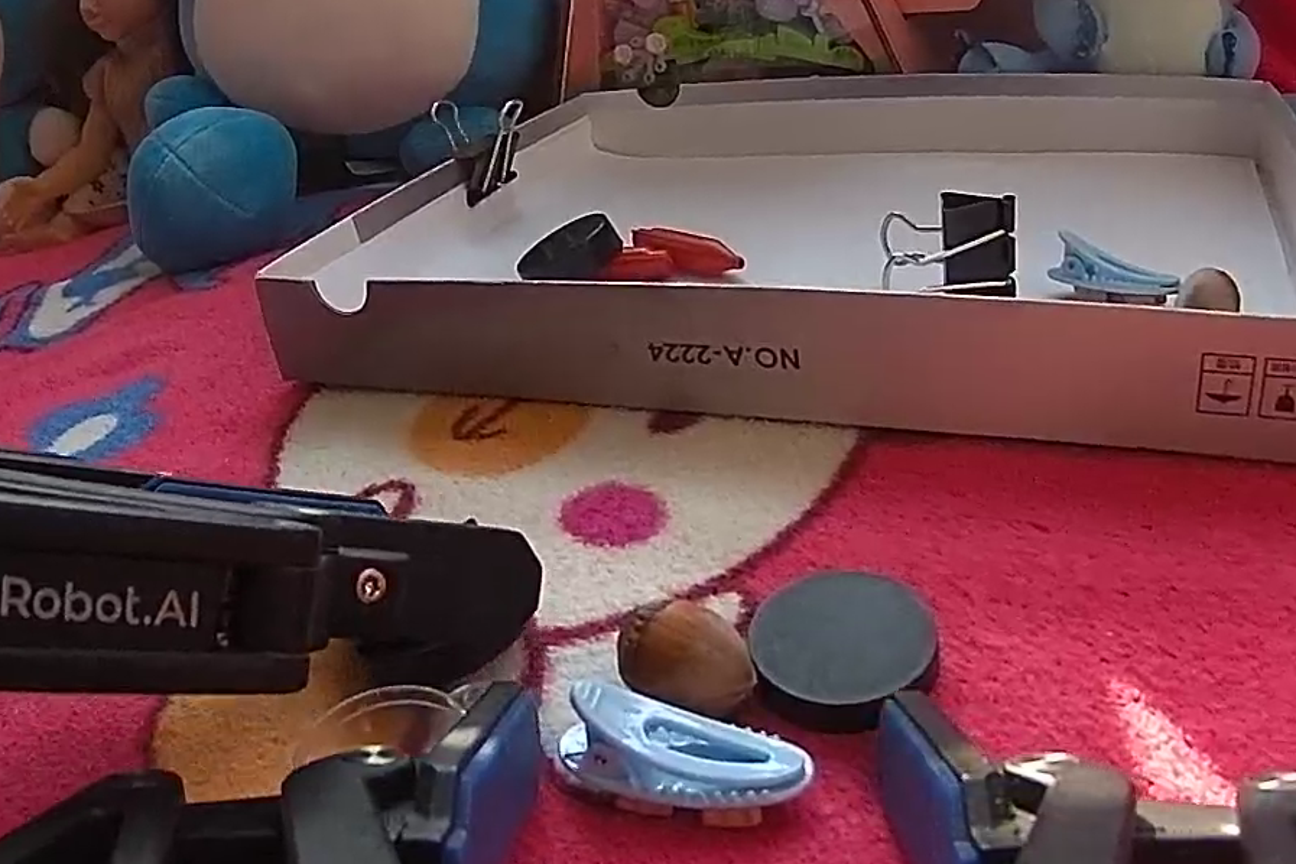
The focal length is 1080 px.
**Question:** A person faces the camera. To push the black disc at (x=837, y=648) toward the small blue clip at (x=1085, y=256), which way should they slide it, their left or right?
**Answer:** left

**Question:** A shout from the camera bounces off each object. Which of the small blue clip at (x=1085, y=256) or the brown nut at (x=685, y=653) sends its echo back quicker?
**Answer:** the brown nut

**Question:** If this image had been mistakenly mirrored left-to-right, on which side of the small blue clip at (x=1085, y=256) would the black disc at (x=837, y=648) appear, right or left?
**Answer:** right

